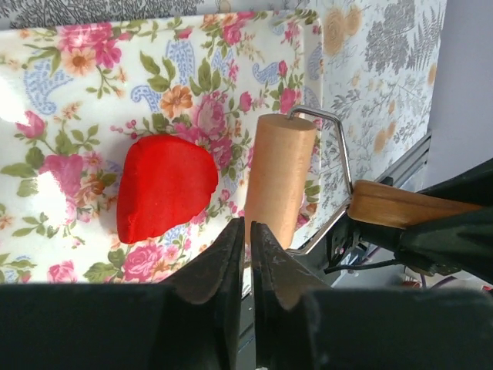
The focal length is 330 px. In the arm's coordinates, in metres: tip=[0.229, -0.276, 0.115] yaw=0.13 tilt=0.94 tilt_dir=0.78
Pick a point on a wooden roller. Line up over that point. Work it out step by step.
Wooden roller: pixel (286, 134)
Going straight down, the gripper lands at: (149, 187)
Error right in the image: about 0.066 m
Error up in the image: about 0.030 m
Image right, in the arm's axes = (cos(yaw), sin(yaw)) = (cos(0.13), sin(0.13)) = (0.992, 0.130)
Image up, in the arm's axes = (-sin(yaw), cos(yaw)) = (-0.130, 0.992)
Move = error right * image right + error up * image up = 0.066 * (0.992, 0.130) + 0.030 * (-0.130, 0.992) = (0.062, 0.038) m
Goal = tip + move = (0.229, -0.276) + (0.062, 0.038) = (0.291, -0.238) m
Length of the move = sqrt(0.062^2 + 0.038^2) = 0.073 m
Lined up to begin with (within 0.02 m)? 0.073 >= 0.02, so no
